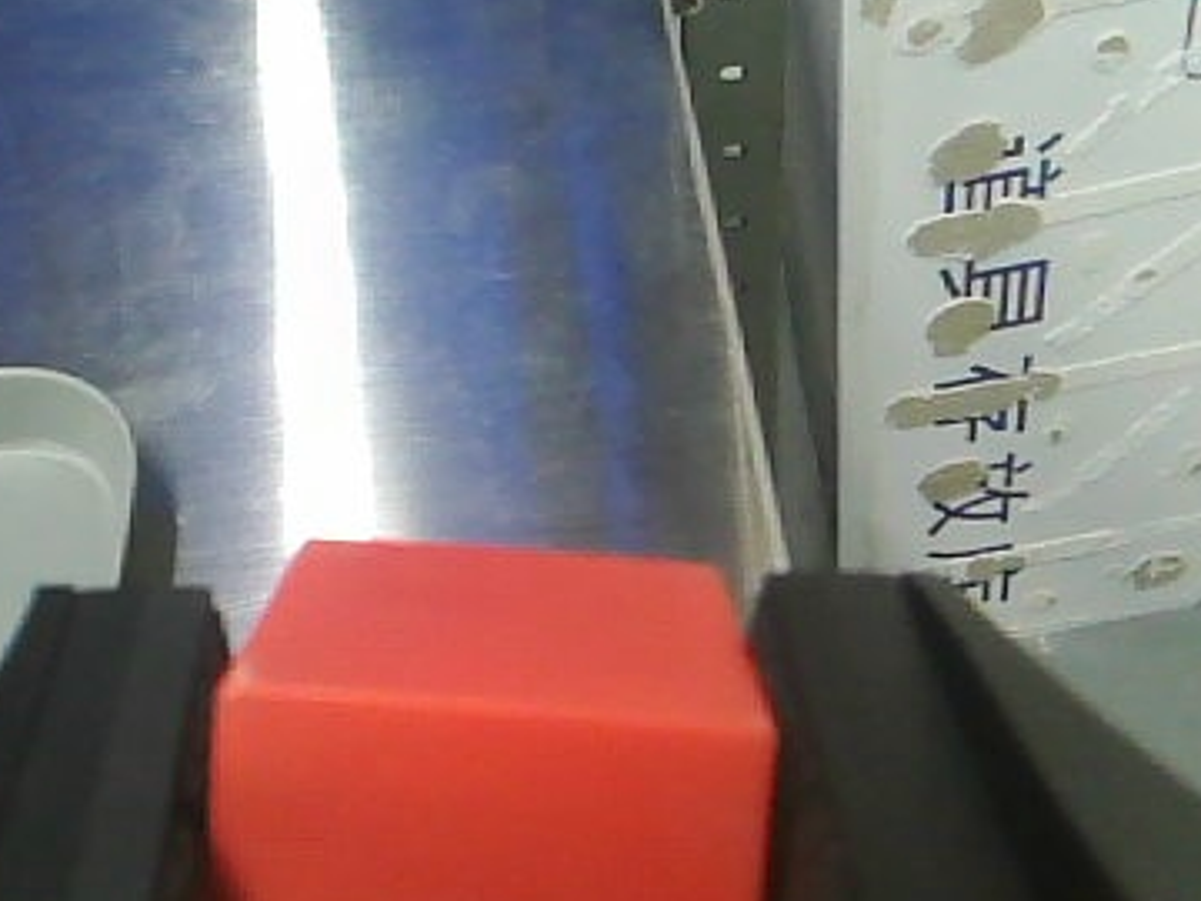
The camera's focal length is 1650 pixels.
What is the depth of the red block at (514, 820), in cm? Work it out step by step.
Physical span ≈ 3.3 cm
Edges: (215, 820), (768, 820)
Span in the image = 768 − 215 = 553 px
Distance from the camera = focal length × physical span ÷ span in the image = 1650 × 3.3 ÷ 553 = 9.8 cm
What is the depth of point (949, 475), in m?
1.048
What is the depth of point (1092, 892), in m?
0.080
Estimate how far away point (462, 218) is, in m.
0.400
